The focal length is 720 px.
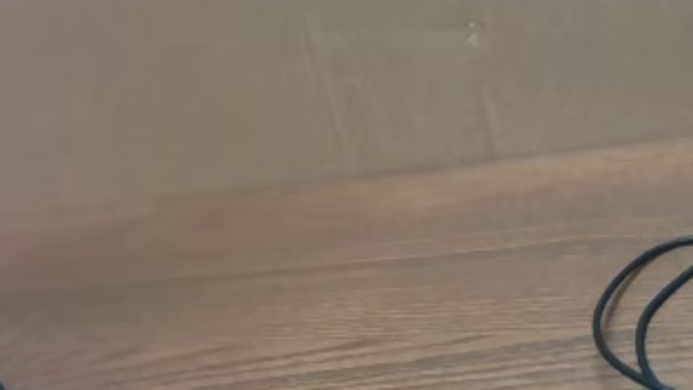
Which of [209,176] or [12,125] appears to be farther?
[12,125]

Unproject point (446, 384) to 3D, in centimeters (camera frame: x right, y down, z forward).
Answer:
(5.5, 10.4, 39.1)

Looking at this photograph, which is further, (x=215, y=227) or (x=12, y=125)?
(x=12, y=125)

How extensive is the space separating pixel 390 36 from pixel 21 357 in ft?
1.273

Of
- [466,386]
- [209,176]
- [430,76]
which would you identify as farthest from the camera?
[209,176]

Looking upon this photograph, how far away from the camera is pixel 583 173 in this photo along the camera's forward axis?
56.7 centimetres

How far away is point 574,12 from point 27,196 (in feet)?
2.155

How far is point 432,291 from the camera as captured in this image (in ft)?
1.586

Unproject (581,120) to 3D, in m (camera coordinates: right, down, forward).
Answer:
(0.204, -0.065, 0.602)

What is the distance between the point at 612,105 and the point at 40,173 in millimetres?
634

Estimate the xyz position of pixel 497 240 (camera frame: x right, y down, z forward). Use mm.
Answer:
(110, 33, 515)

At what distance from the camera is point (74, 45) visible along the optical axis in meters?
0.771

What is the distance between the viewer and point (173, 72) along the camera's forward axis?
2.425 feet

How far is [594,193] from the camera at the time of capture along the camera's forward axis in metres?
0.531

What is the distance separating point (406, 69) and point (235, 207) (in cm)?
22.0

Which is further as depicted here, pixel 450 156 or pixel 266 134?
pixel 266 134

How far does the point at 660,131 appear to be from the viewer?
58.0cm

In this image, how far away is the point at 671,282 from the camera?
405 millimetres

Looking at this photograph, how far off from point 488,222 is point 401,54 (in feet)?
0.606

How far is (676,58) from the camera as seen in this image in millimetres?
549

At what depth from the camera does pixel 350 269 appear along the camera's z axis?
1.786ft

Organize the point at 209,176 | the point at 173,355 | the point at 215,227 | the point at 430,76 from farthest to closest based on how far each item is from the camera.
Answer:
the point at 209,176
the point at 215,227
the point at 430,76
the point at 173,355

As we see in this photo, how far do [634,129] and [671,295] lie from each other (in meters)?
0.231
